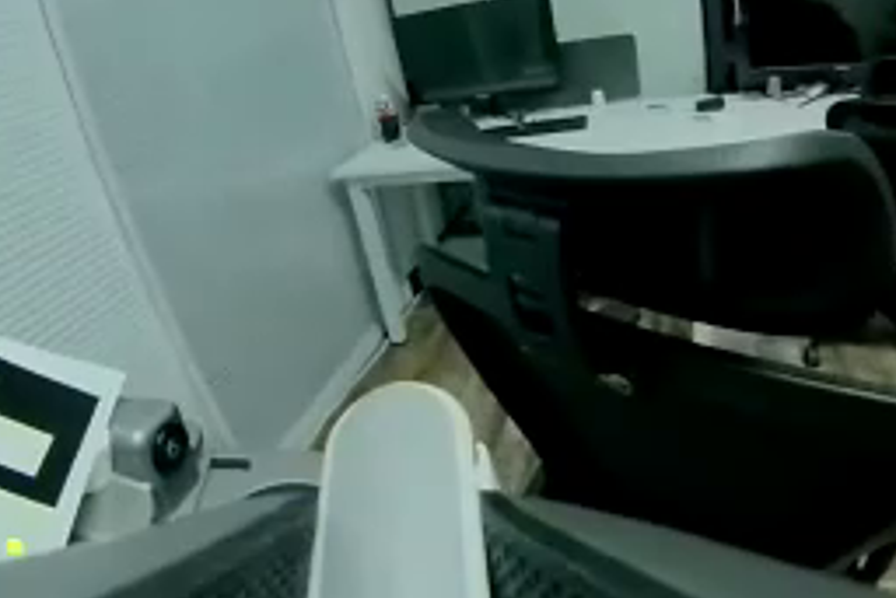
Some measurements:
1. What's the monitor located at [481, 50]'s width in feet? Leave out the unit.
1.2
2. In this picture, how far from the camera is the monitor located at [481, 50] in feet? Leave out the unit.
6.2
